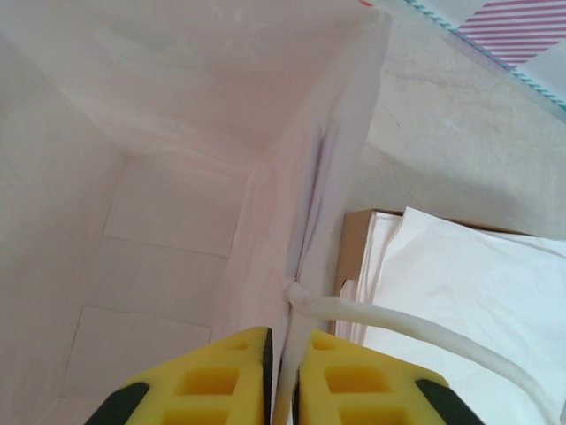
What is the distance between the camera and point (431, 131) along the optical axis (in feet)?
1.22

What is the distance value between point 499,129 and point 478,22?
0.12 meters

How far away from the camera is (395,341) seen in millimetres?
279

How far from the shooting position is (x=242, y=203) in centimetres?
30.9

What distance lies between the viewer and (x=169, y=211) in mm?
300

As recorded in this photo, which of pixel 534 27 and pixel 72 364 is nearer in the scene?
pixel 72 364

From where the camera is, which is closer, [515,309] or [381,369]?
[381,369]

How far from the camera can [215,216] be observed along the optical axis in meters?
0.31

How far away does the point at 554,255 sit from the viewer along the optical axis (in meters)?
0.32

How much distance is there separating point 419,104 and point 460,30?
11.7 centimetres

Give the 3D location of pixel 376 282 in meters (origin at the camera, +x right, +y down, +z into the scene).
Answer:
(0.080, 0.055, 0.282)

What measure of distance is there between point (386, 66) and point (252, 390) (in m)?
0.38

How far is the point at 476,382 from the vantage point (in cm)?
29.0

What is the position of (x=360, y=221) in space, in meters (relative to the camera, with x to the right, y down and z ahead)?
(0.072, 0.007, 0.303)

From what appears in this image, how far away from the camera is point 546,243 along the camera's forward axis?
1.039 feet

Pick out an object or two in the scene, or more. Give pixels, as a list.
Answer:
- cord handle [398, 324]

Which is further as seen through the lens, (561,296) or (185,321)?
(561,296)

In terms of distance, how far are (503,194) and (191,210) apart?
1.114ft
